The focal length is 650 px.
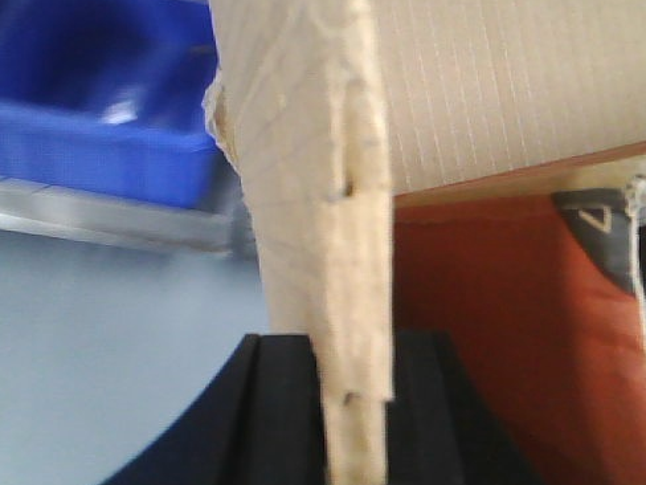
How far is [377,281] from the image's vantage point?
0.086 meters

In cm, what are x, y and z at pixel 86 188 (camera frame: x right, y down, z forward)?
(-36.0, -8.3, 100.6)

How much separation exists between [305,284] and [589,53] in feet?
0.813

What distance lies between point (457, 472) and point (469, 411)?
0.040 feet

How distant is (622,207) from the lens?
0.351ft

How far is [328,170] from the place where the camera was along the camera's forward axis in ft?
0.291

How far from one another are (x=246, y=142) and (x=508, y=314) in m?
0.079

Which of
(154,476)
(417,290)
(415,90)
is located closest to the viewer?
(154,476)

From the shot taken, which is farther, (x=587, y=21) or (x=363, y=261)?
(x=587, y=21)

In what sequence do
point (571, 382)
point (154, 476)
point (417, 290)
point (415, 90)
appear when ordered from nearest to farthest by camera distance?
point (154, 476)
point (571, 382)
point (417, 290)
point (415, 90)

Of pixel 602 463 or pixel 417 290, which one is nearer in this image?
pixel 602 463

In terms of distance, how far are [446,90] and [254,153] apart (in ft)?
0.505

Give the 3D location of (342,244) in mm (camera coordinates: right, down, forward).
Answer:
(3, 0, 87)

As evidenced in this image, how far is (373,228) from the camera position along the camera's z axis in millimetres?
86

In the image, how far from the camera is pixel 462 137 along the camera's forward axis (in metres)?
0.283

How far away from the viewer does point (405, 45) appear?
10.92 inches

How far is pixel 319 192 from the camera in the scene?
0.306 feet

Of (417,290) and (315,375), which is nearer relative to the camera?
(315,375)

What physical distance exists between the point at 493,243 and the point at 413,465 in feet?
0.198

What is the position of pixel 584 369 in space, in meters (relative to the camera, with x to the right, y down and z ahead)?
(0.043, 0.020, 0.108)

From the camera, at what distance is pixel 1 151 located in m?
0.978

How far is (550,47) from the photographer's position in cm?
29.1

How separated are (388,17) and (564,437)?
0.666 feet
